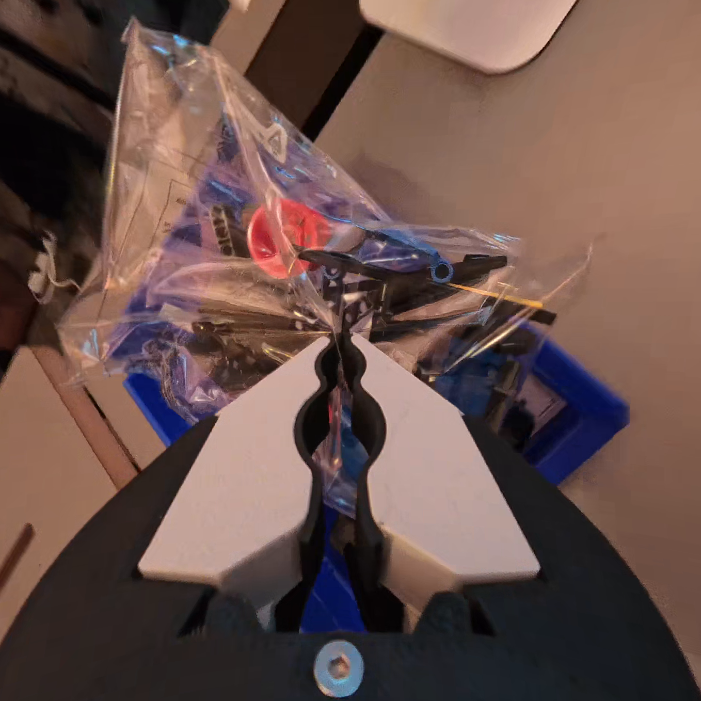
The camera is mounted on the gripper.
Work out how far the spot at (657, 99) is from the camera's viewpoint. (in centimeters) Use a full sentence.
In camera coordinates, the spot at (657, 99) has a depth of 27 cm.
Work out how far the spot at (216, 180) is from the camera's viewpoint. (in centimeters) Use a full sentence.
In camera coordinates, the spot at (216, 180) has a depth of 16 cm.
Work out how far the spot at (526, 69) is from the camera's viewpoint. (in centimeters) Use a full sentence.
In camera coordinates, the spot at (526, 69) has a depth of 31 cm.
Work out how far the spot at (495, 538) is from the camera's viewpoint. (in centimeters) Use a full sentence.
In camera coordinates, the spot at (495, 538) has a depth of 7 cm.
Work out how far the spot at (93, 584) is from the camera's viewpoint. (in centimeters) Use a full sentence.
In camera coordinates, the spot at (93, 584) has a depth of 6 cm.
Work out how far the spot at (492, 44) is from the camera's viewpoint. (in centimeters) Use a full sentence.
In camera coordinates, the spot at (492, 44) has a depth of 31 cm.
What distance is there between the spot at (657, 99) and the spot at (495, 538), in centimeters? Reply in plain English.
Straight-line distance, the spot at (657, 99) to the spot at (495, 538): 32 cm.
